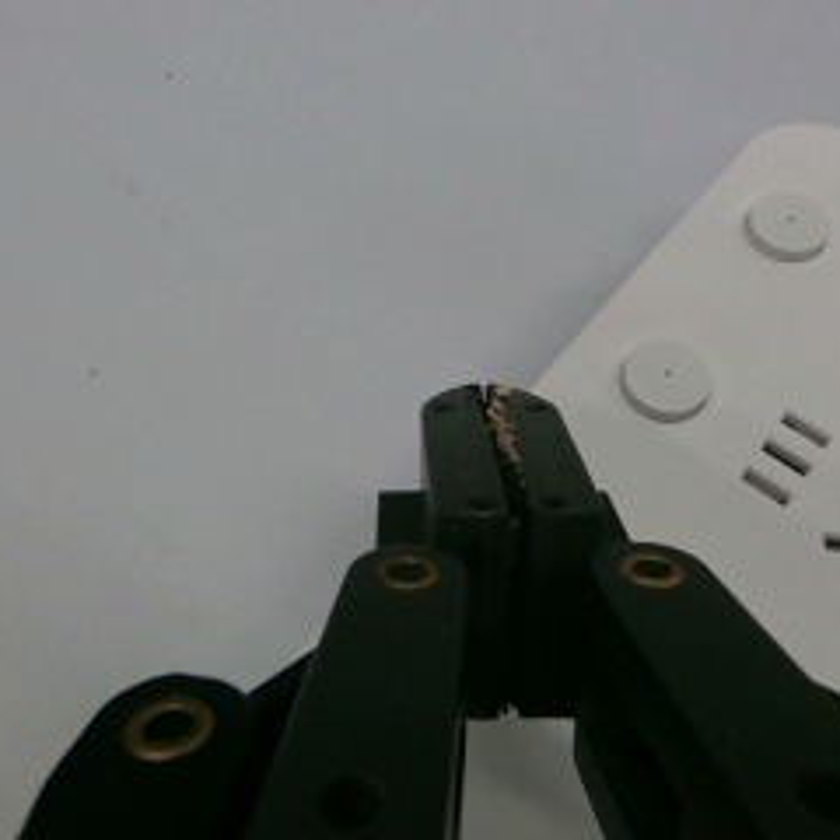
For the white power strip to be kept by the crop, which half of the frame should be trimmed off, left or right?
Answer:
Left.
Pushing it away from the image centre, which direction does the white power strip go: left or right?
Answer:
Right.
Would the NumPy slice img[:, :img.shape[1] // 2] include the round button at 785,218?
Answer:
No.
